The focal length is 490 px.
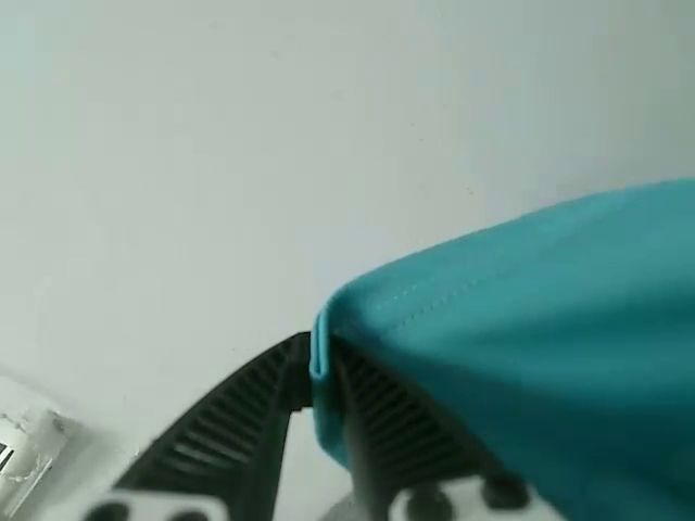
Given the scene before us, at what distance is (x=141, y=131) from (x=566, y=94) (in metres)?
0.290

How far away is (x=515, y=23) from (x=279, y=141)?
17.1 cm

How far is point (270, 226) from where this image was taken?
1.208ft

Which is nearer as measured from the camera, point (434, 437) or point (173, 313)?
point (434, 437)

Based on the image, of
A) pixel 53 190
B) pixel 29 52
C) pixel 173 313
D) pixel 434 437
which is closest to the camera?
pixel 434 437

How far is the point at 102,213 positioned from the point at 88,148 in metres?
0.048

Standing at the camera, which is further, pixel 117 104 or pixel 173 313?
pixel 173 313

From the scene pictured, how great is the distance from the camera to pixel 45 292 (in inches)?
15.36

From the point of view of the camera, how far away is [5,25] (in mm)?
312

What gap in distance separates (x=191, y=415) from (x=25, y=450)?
406mm

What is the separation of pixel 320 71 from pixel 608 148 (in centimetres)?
20.6

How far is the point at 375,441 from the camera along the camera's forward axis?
0.309 ft

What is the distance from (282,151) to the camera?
0.346 m

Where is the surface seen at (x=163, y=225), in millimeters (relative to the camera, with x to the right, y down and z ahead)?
(-136, -27, 367)

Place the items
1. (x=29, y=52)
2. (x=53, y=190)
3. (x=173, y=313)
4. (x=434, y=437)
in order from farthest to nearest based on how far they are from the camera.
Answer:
(x=173, y=313) > (x=53, y=190) > (x=29, y=52) > (x=434, y=437)

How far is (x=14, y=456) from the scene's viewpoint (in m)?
0.399

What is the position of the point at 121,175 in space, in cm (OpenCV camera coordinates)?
(-16.1, -6.2, 35.3)

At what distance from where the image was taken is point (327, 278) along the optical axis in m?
0.383

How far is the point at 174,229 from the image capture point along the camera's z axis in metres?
0.368

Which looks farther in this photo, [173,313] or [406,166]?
[173,313]

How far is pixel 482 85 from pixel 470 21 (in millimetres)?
40

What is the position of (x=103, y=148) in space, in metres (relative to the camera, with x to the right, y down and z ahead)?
(-0.170, -0.080, 0.346)

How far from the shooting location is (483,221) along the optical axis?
1.172 ft
